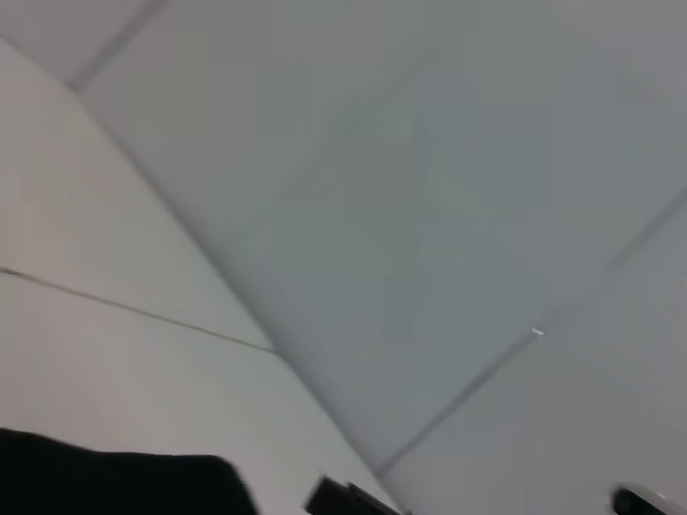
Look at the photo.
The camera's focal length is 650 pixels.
The picture puts point 155,179 at a depth of 921 mm.
Point 557,25 appears at a camera distance of 812 mm.
The segment joining point 208,105 and point 557,25 has a length of 467 mm.
